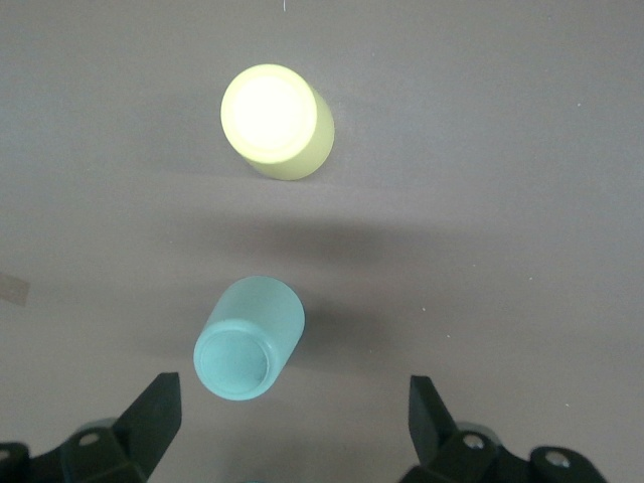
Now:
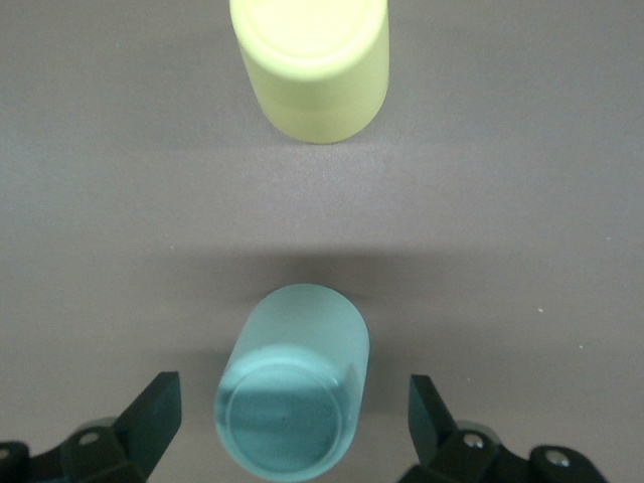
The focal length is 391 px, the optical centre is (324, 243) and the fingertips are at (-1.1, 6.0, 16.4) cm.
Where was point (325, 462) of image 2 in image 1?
[257, 389]
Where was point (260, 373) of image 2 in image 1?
[224, 334]
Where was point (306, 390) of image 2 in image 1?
[251, 349]
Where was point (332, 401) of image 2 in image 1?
[265, 357]
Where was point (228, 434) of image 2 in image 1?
[202, 369]
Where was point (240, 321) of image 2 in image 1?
[218, 295]
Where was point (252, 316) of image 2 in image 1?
[224, 295]
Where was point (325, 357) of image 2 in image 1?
[265, 330]
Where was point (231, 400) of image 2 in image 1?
[205, 349]
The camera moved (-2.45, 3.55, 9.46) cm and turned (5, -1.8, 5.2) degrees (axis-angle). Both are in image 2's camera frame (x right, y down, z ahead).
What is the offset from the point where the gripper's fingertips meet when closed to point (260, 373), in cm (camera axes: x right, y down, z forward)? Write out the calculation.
In image 1: (224, 334)
Lens distortion: small
Corrected for the turn = (224, 334) rotated by (-5, 1.8, -5.2) degrees = (245, 378)
Shift in x = 245 - 260 = -15 px
Pixels from centre = 245 - 324 = -79 px
Depth = (focal length * move right - pixels from centre * move ahead) / shift = (391 * (-2.45) - (-79) * 9.46) / (-15) = (-957.95 - (-747.34)) / (-15) = -210.61 / (-15) = 14.0 cm
Right of the camera = (x - centre x) * depth / focal length = (260 - 324) * 14.0 / 391 = -2.3 cm
Down from the camera = (y - centre y) * depth / focal length = (373 - 243) * 14.0 / 391 = 4.7 cm
From the fingertips = (right, down, depth) - fingertips = (-2.3, 4.7, 14.0) - (-1.1, 6.0, 16.4) = (-1.2, -1.3, -2.4) cm
Between the fingers? maybe
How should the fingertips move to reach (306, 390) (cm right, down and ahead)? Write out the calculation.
In image 1: (251, 349)
Lens distortion: small
Corrected for the turn = (251, 349) rotated by (-5, 1.8, -5.2) degrees = (273, 392)
Shift in x = 273 - 306 = -33 px
Pixels from centre = 273 - 324 = -51 px
Depth = (focal length * move right - pixels from centre * move ahead) / shift = (391 * (-2.45) - (-51) * 9.46) / (-33) = (-957.95 - (-482.46)) / (-33) = -475.49 / (-33) = 14.4 cm
Right of the camera = (x - centre x) * depth / focal length = (306 - 324) * 14.4 / 391 = -0.7 cm
Down from the camera = (y - centre y) * depth / focal length = (390 - 243) * 14.4 / 391 = 5.4 cm
From the fingertips = (right, down, depth) - fingertips = (-0.7, 5.4, 14.4) - (-1.1, 6.0, 16.4) = (0.4, -0.6, -2.0) cm
Between the fingers? yes
